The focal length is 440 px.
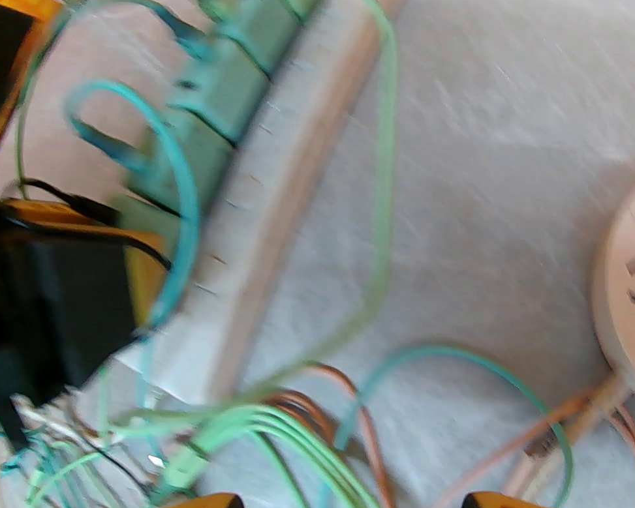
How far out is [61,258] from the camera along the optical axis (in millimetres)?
119

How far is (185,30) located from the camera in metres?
0.17

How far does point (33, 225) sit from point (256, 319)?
119 millimetres

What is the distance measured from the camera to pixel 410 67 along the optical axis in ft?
0.76

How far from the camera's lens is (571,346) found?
16.0cm

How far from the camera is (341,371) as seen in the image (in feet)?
0.64

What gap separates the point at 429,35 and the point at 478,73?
1.69 inches

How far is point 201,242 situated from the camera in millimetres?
208

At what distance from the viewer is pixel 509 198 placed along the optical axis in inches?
7.45

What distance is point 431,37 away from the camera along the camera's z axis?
0.23 metres

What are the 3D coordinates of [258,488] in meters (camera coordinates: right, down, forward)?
(-0.030, 0.114, 0.192)

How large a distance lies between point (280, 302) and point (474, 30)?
0.638 ft

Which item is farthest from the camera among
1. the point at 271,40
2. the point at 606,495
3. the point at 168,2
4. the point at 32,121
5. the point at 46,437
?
the point at 32,121

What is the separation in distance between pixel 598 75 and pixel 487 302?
0.479 feet

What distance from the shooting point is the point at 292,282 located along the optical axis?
21.8 centimetres

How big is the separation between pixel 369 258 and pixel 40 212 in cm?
15.1

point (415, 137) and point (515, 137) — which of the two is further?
point (415, 137)

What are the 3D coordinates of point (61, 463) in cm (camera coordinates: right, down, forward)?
(-18.8, 14.5, 24.5)

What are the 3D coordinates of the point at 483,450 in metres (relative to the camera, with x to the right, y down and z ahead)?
(0.069, 0.082, 0.161)

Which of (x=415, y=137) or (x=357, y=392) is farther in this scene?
(x=415, y=137)

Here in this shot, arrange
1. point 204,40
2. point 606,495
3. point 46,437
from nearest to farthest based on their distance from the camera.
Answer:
point 606,495 < point 204,40 < point 46,437

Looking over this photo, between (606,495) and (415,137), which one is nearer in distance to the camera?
(606,495)

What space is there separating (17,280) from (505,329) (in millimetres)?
187
